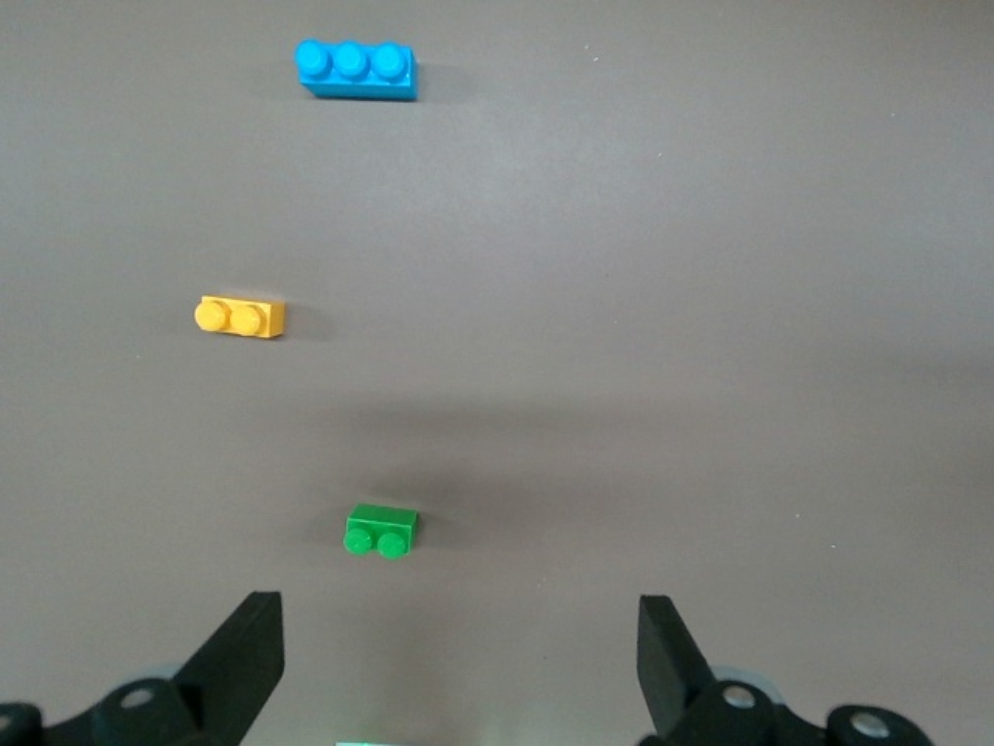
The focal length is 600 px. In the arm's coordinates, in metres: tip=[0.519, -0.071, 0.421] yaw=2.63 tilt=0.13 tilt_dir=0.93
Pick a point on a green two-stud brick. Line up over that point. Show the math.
Green two-stud brick: pixel (381, 530)
Going straight down, the gripper lands at: (498, 350)
Error right in the picture ≈ -0.116 m
Error up in the picture ≈ -0.166 m
Picture right, in the arm's axes = (cos(yaw), sin(yaw)) = (cos(2.63), sin(2.63)) = (-0.872, 0.490)
Picture up, in the arm's axes = (-sin(yaw), cos(yaw)) = (-0.490, -0.872)
Move = error right × picture right + error up × picture up = -0.116 × (-0.872, 0.490) + (-0.166) × (-0.490, -0.872) = (0.182, 0.088) m
Goal = tip + move = (0.519, -0.071) + (0.182, 0.088) = (0.701, 0.017) m
Length of the move = √(0.182² + 0.088²) = 0.202 m
Lined up already (within 0.02 m)? 0.202 ≥ 0.02, so no
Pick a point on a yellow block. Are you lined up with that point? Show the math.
Yellow block: pixel (239, 316)
Going straight down, the gripper lands at: (498, 350)
Error right in the picture ≈ -0.227 m
Error up in the picture ≈ 0.043 m
Picture right, in the arm's axes = (cos(yaw), sin(yaw)) = (cos(2.63), sin(2.63)) = (-0.872, 0.490)
Picture up, in the arm's axes = (-sin(yaw), cos(yaw)) = (-0.490, -0.872)
Move = error right × picture right + error up × picture up = -0.227 × (-0.872, 0.490) + 0.043 × (-0.490, -0.872) = (0.177, -0.149) m
Goal = tip + move = (0.519, -0.071) + (0.177, -0.149) = (0.696, -0.220) m
Length of the move = √(0.177² + (-0.149)²) = 0.231 m
Lined up (within 0.02 m)? 0.231 ≥ 0.02, so no
